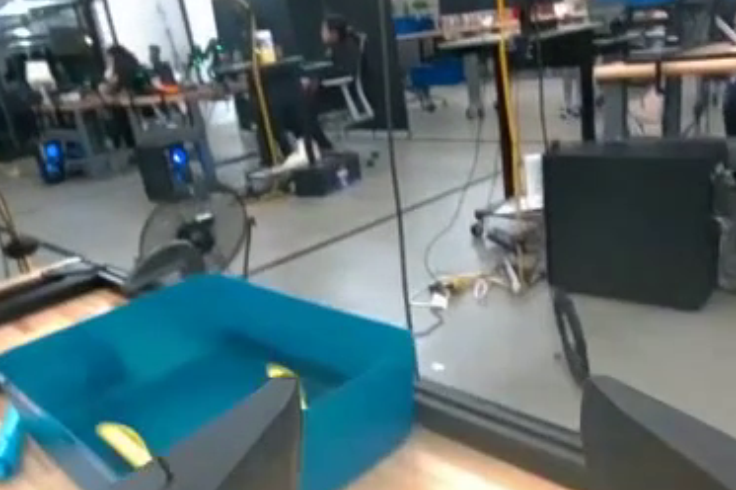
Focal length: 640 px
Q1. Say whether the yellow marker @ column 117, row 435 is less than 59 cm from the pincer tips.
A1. yes

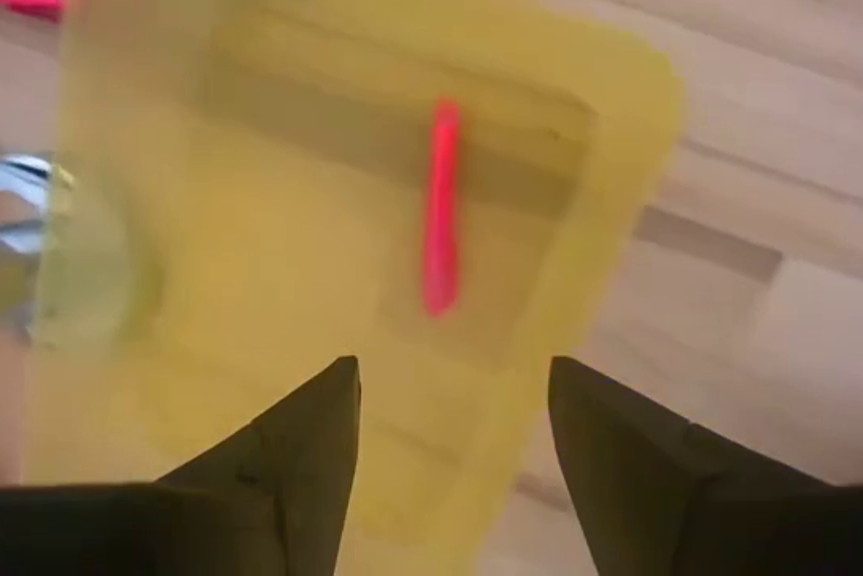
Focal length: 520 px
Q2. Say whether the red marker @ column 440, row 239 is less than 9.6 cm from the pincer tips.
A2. no

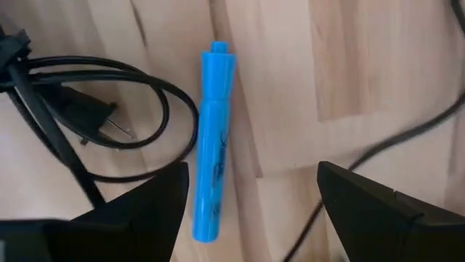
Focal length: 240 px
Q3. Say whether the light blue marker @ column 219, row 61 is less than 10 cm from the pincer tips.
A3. yes

